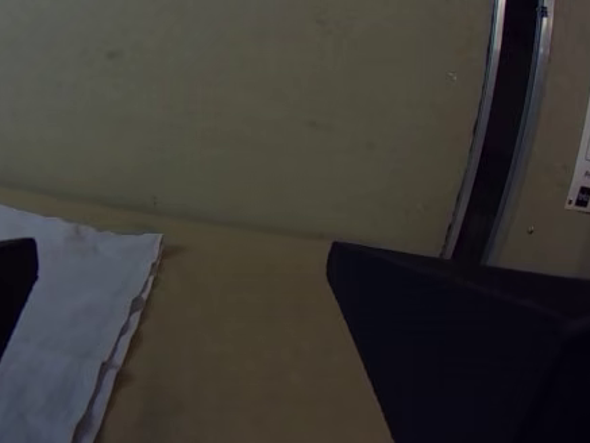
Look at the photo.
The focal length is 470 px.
- the spot at pixel x=442, y=77 depth: 57.6 cm
- the spot at pixel x=346, y=370 z distance from camera: 34.6 cm
- the spot at pixel x=130, y=124 depth: 52.1 cm
- nearest to cam (the spot at pixel x=38, y=69|the spot at pixel x=149, y=382): The spot at pixel x=149, y=382
- depth to the spot at pixel x=281, y=322: 39.3 cm
- the spot at pixel x=477, y=440 depth from viewpoint: 6.6 cm
- distance between the spot at pixel x=130, y=124 and the spot at pixel x=149, y=382: 34.7 cm
